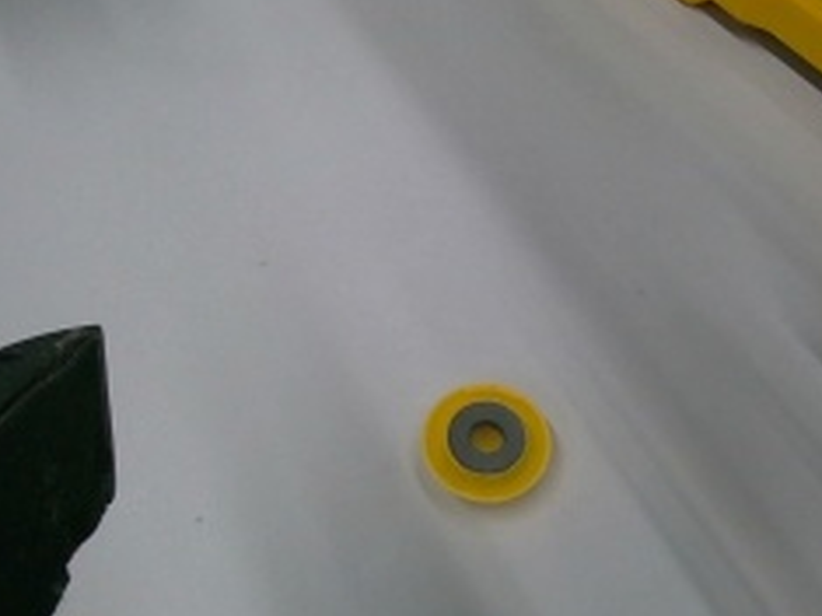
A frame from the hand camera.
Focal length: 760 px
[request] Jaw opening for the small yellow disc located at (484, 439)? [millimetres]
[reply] That'd be about 30 mm.
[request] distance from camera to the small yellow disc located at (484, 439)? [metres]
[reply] Approximately 0.181 m.
